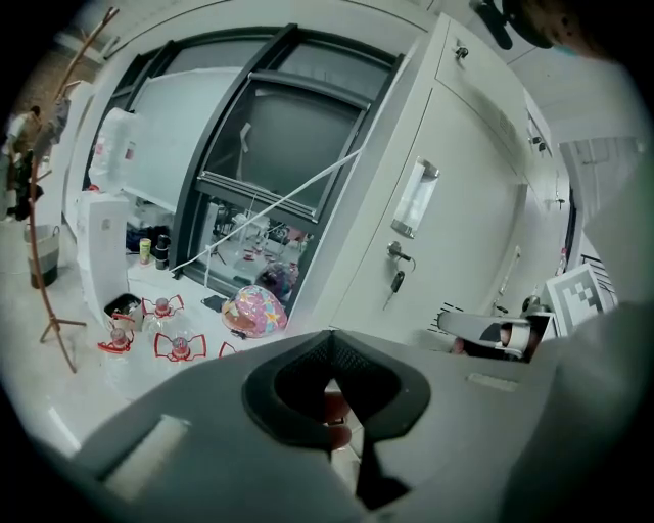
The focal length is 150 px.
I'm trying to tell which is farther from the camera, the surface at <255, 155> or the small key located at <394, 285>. The surface at <255, 155>
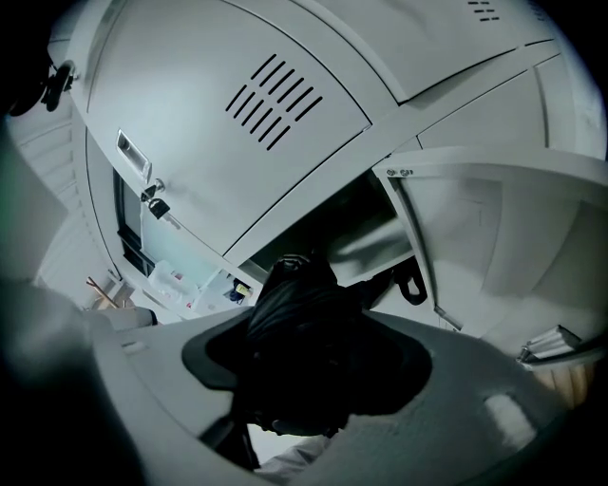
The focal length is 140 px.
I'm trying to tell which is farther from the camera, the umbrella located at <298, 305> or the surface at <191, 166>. The surface at <191, 166>
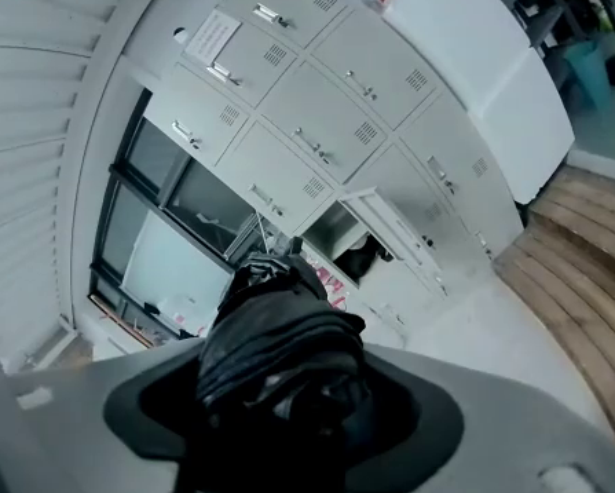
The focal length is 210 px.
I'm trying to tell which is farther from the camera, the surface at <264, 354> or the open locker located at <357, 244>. The open locker located at <357, 244>
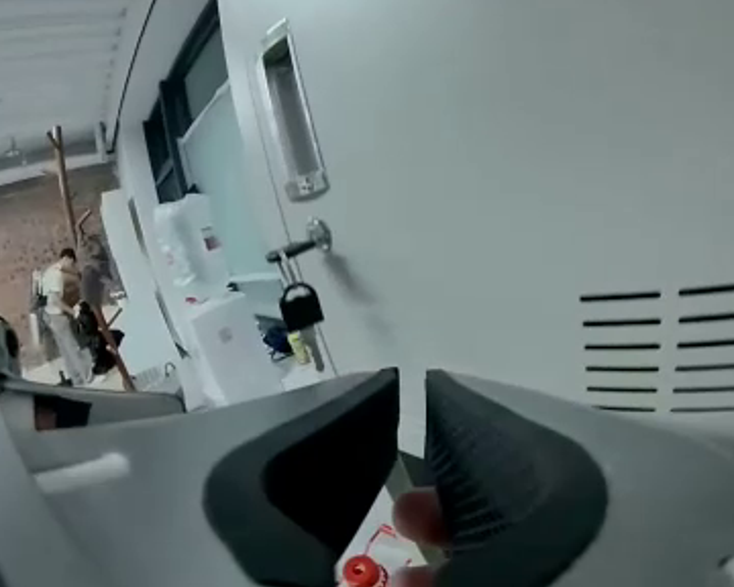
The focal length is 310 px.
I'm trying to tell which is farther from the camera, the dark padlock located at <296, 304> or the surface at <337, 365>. The surface at <337, 365>
